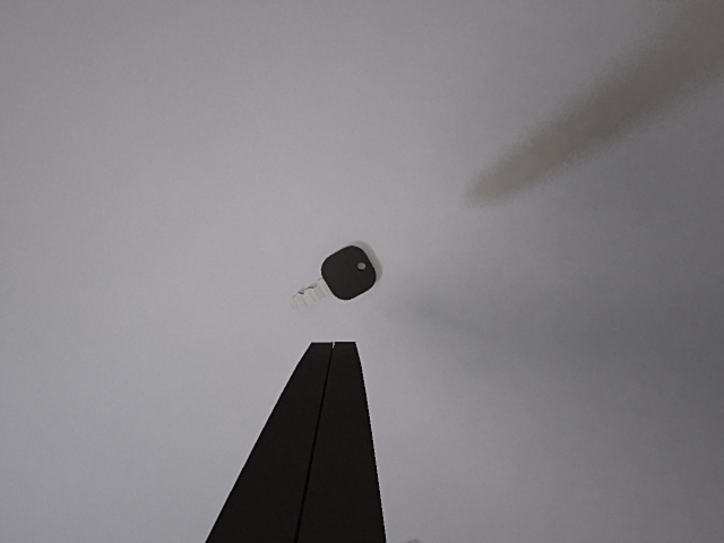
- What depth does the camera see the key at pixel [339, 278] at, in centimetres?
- 16.9 centimetres.
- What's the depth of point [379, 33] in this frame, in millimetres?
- 146 millimetres.
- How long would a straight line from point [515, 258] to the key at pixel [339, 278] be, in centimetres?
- 8.5 centimetres.
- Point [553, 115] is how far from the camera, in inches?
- 6.1 inches.
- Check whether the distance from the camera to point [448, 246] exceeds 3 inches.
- Yes.
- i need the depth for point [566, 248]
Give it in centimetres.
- 16.8 centimetres.
